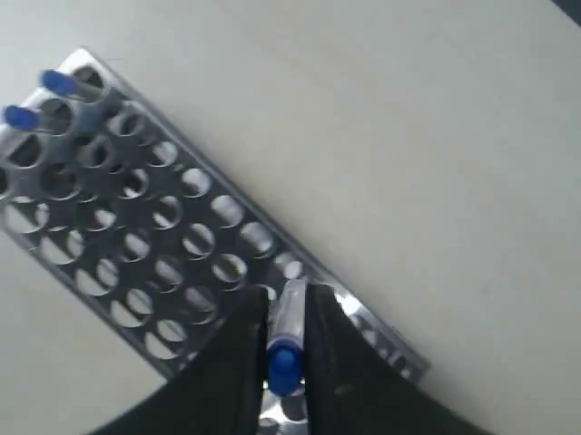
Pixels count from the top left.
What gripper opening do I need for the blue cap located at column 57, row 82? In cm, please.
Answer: 1.1
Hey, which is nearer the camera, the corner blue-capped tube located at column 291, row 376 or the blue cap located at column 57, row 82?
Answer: corner blue-capped tube
